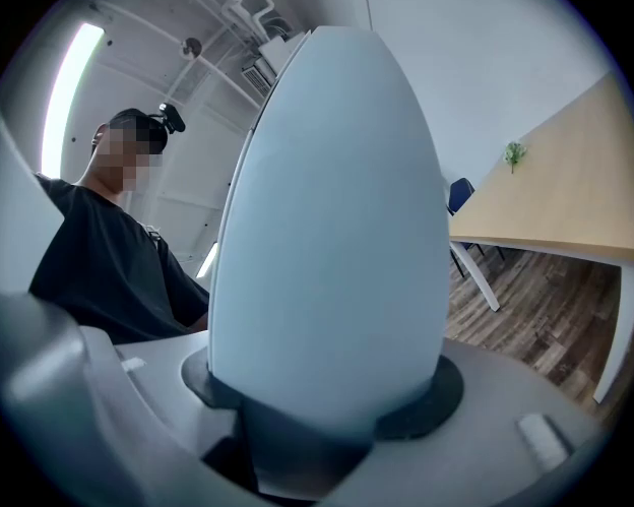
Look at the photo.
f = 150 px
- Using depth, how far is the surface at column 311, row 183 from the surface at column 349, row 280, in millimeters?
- Around 43 millimeters.
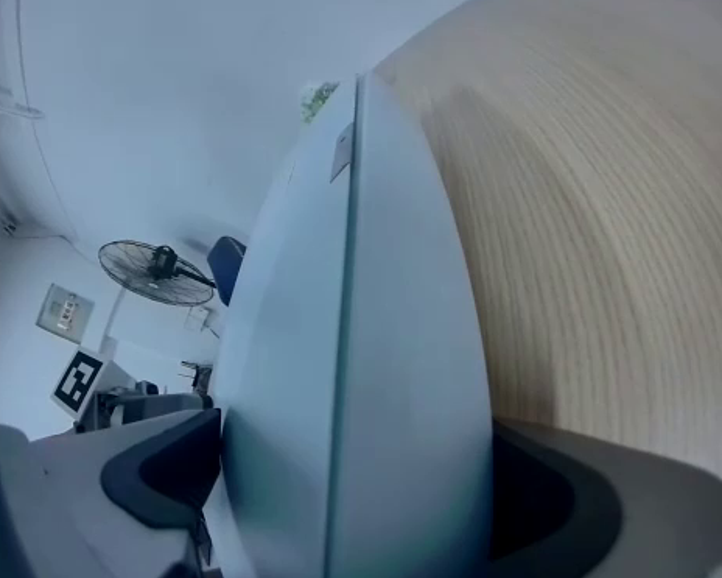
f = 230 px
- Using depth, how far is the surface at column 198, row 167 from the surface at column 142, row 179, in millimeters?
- Around 393 millimeters.
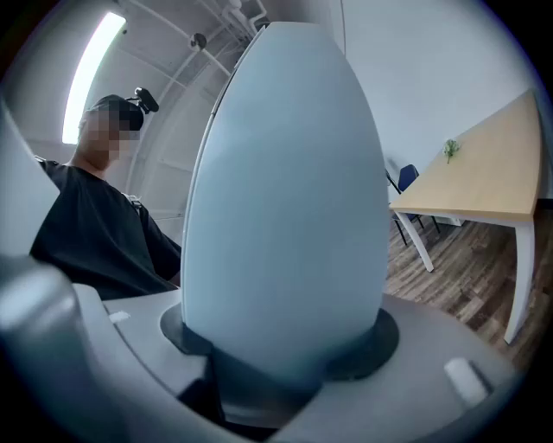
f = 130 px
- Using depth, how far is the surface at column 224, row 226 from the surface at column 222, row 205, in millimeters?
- Around 10 millimeters.
